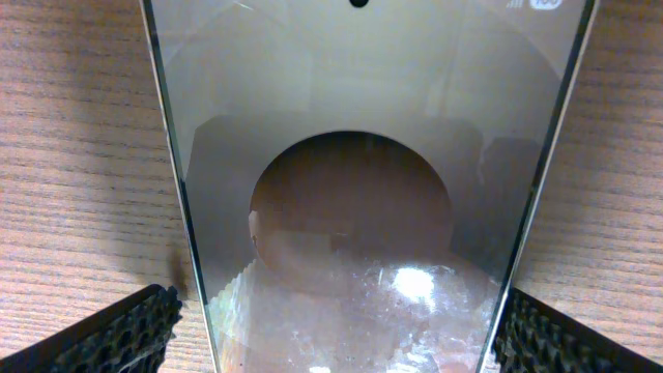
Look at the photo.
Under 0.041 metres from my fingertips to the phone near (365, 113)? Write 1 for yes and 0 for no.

0

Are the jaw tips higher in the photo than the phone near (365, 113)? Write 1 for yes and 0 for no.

0

